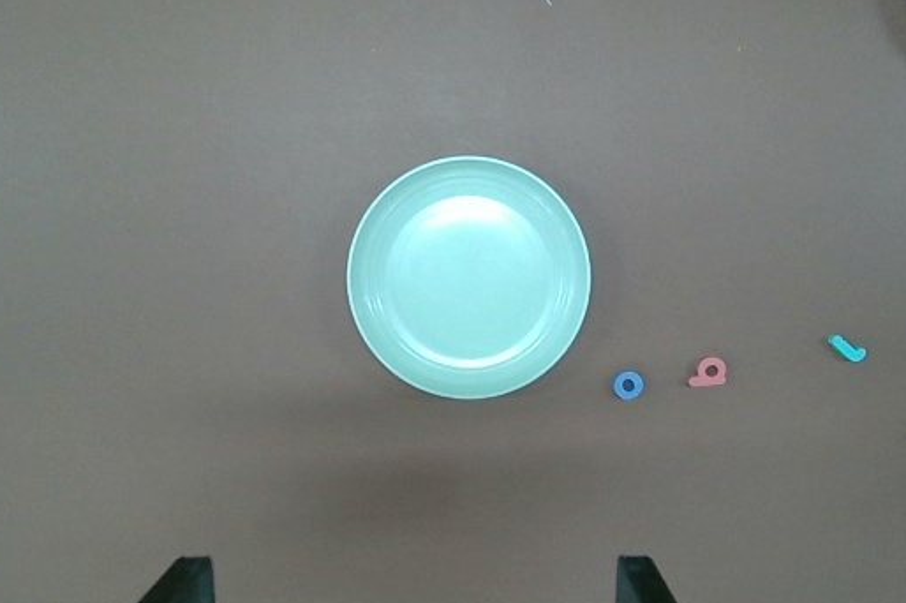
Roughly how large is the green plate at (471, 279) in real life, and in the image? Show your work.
Real size ≈ 19.8 cm
Edges: (346, 278), (591, 278)
Size in pixels = 591 − 346 = 245 px
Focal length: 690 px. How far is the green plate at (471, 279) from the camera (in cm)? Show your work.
Depth = focal length × real size / size in pixels = 690 × 19.8 / 245 = 55.8 cm
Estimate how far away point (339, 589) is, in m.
0.606
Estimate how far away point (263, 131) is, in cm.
56.1
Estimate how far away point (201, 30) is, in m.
0.551
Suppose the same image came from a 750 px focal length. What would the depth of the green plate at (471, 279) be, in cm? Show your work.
Depth = focal length × real size / size in pixels = 750 × 19.8 / 245 = 60.6 cm
